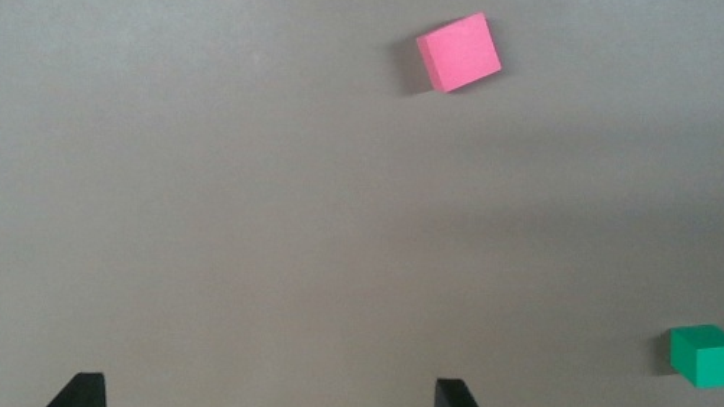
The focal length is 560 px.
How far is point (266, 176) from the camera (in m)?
0.65
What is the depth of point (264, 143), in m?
0.64
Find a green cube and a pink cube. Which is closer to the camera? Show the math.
Green cube: at (707, 357), depth ≈ 61.9 cm
Pink cube: at (460, 54), depth ≈ 54.8 cm
Depths: 54.8 < 61.9
Answer: pink cube
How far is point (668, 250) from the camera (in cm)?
64.2
